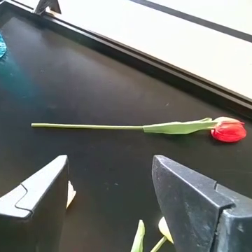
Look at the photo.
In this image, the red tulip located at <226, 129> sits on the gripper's right.
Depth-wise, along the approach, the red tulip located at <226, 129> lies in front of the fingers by 21.3 cm.
